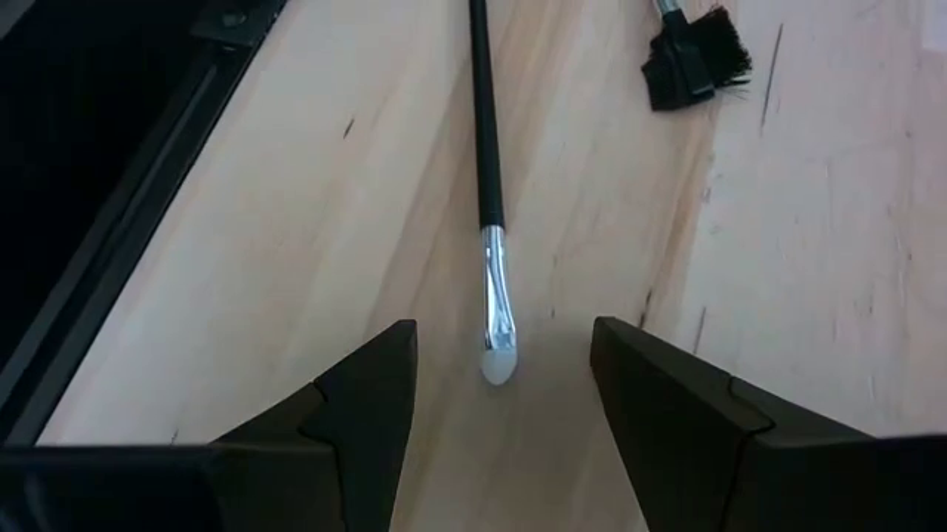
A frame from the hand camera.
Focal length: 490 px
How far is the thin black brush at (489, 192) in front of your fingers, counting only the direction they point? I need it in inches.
0.8 inches.
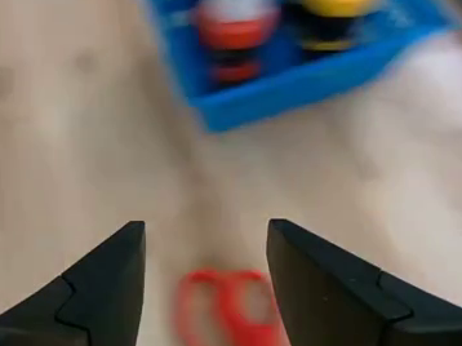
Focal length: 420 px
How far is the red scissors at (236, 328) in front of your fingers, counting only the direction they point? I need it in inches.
3.2 inches.
